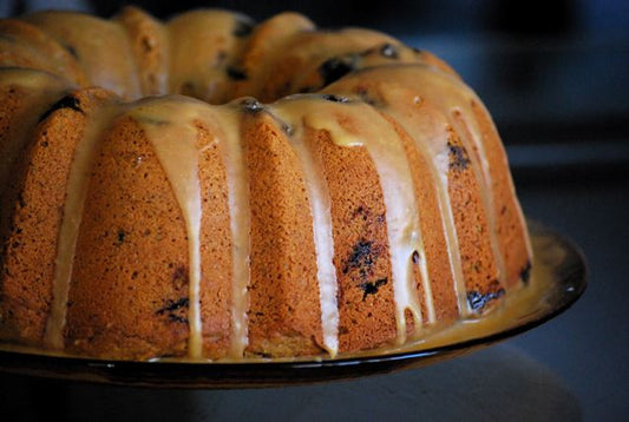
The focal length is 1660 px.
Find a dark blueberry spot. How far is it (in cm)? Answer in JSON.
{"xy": [63, 105], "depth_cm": 54.4}
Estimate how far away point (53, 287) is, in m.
0.53
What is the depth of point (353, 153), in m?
0.54
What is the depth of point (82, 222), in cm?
53.2
